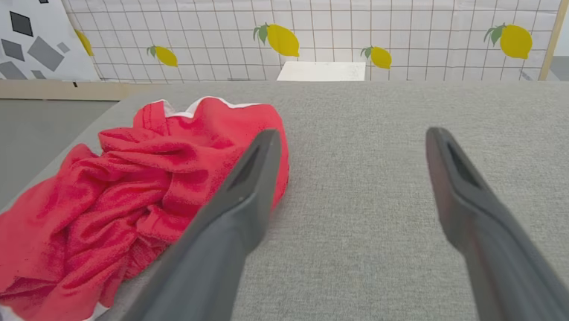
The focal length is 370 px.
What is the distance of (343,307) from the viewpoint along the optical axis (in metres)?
0.23

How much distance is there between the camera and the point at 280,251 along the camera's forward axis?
10.33 inches

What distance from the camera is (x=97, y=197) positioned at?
0.26 meters

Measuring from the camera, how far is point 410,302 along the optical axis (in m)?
0.22

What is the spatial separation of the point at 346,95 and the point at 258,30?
60.6 centimetres

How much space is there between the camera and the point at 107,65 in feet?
3.68

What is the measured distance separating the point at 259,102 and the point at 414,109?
0.579ft

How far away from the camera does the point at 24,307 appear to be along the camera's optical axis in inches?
9.12

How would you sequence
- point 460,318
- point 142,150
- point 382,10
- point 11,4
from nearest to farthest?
1. point 460,318
2. point 142,150
3. point 382,10
4. point 11,4

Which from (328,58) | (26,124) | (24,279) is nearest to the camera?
(24,279)

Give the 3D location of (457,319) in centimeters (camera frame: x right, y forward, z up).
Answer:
(10.0, 20.8, -9.1)

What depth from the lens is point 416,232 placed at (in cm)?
25.2

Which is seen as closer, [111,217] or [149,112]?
[111,217]

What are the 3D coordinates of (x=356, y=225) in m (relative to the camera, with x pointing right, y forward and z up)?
(0.053, 0.266, -0.046)

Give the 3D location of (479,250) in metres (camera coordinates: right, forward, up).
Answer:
(0.039, 0.071, -0.018)

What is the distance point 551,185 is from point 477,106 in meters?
0.12

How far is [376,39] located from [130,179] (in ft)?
2.52

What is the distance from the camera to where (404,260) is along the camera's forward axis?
0.786 ft

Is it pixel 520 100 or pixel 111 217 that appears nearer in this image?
pixel 111 217

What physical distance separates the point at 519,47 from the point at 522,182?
730 mm

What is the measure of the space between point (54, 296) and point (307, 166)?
0.19 m

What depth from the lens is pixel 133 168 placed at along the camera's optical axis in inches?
10.25
